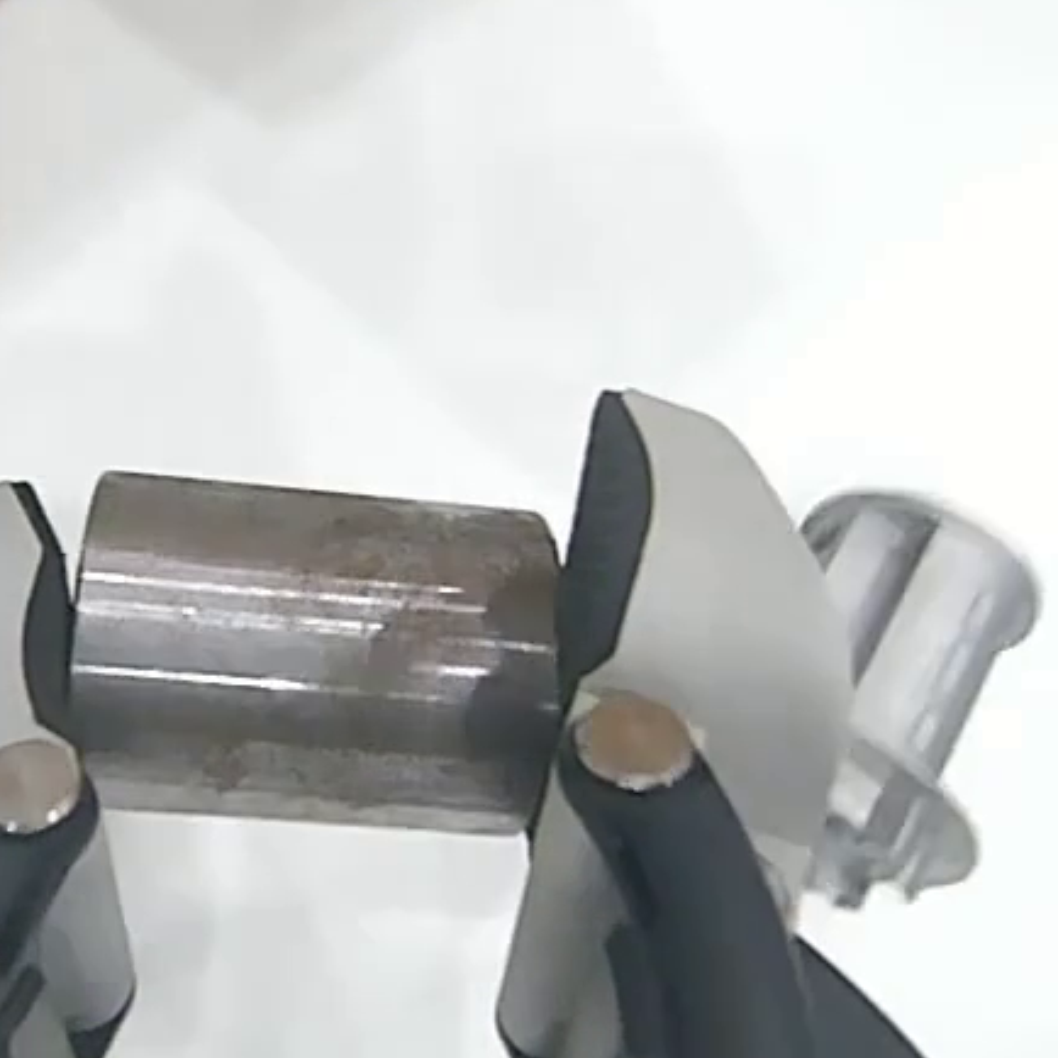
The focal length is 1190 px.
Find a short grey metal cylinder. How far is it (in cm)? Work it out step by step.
Location: (271, 654)
Edges: (305, 820), (327, 494)
Apparent span = √((327 - 305)² + (820 - 494)²) = 327 px
True span ≈ 3.2 cm
Depth = focal length × true span / apparent span = 1190 × 3.2 / 327 = 11.6 cm
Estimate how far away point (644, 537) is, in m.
0.097
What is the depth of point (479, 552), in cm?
12.0
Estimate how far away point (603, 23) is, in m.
0.275
